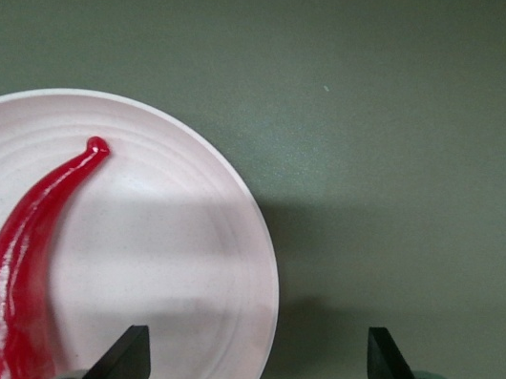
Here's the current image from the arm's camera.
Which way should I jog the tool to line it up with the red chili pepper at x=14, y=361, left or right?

left

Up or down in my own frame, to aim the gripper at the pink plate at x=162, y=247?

up

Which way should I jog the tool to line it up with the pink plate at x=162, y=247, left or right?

left

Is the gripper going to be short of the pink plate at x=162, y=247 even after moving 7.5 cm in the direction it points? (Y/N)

N

